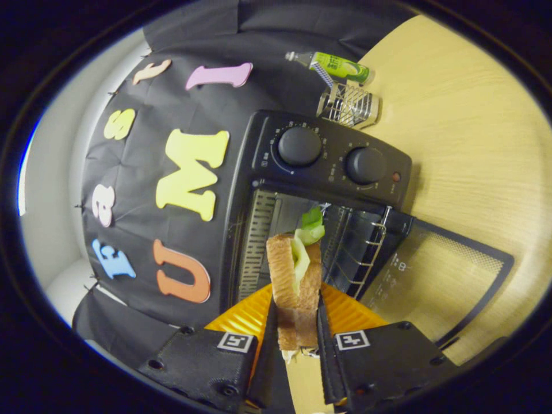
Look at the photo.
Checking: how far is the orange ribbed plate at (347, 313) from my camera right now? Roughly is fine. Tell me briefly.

Roughly 8 cm.

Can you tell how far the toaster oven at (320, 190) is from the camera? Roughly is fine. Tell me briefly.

Maybe 14 cm.

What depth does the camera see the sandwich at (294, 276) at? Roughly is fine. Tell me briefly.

I'd say 10 cm.

